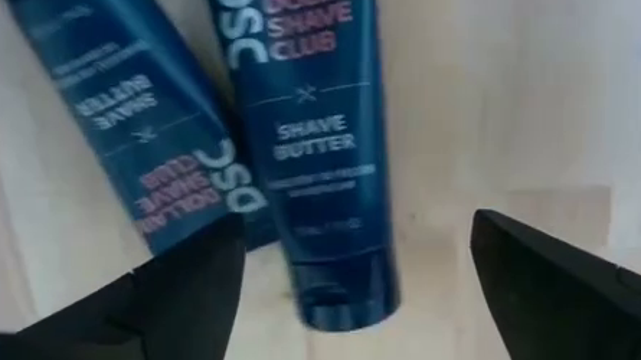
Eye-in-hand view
From where the picture was taken, the spot at pixel x=180, y=159 is about 11.7 centimeters away.
Of the two, the spot at pixel x=232, y=306 and the spot at pixel x=535, y=105, the farther is the spot at pixel x=535, y=105.
When the spot at pixel x=458, y=65 and the spot at pixel x=236, y=254 are compared by distance to the camera, the closer is the spot at pixel x=236, y=254.
